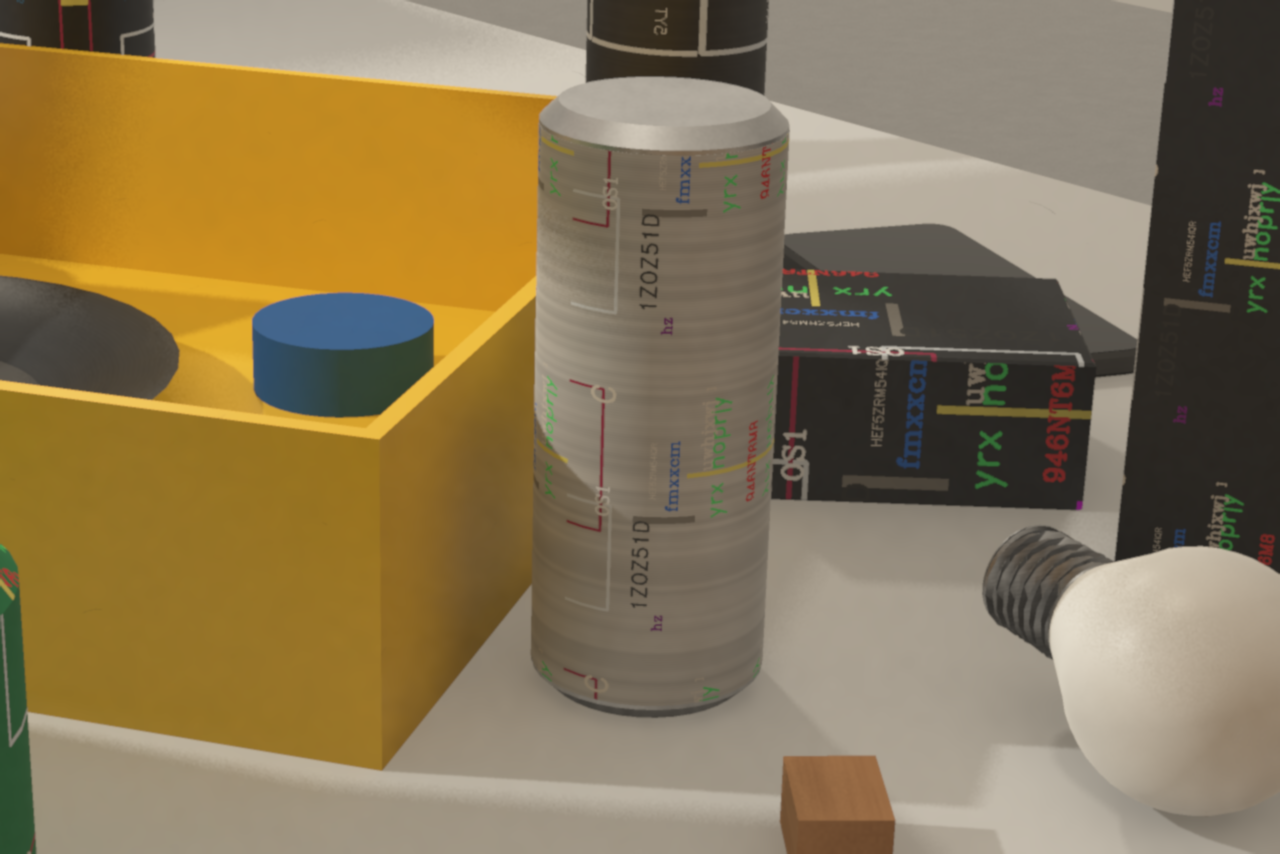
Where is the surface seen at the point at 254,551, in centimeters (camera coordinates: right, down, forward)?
(-8.0, 2.6, 51.8)

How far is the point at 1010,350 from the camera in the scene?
2.188ft

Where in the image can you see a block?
[835,806]

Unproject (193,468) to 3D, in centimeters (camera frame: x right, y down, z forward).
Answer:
(-9.2, 0.9, 51.5)

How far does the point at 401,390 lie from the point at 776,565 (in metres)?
0.143

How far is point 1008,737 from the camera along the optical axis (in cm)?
55.0

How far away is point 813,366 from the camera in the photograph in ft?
2.168

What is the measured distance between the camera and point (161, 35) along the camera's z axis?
3.960 ft

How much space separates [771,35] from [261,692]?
5.026 meters

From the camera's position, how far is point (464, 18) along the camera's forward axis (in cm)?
126.6

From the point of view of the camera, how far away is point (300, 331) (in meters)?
0.722

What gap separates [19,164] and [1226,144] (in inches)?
17.96

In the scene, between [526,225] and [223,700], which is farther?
[526,225]

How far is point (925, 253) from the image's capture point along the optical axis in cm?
86.9

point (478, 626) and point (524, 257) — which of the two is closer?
point (478, 626)

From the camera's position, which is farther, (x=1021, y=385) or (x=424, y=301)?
(x=424, y=301)

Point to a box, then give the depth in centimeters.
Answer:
(930, 391), 66.2 centimeters

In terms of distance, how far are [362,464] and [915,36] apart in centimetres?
510.7

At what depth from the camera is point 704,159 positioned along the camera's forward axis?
506mm
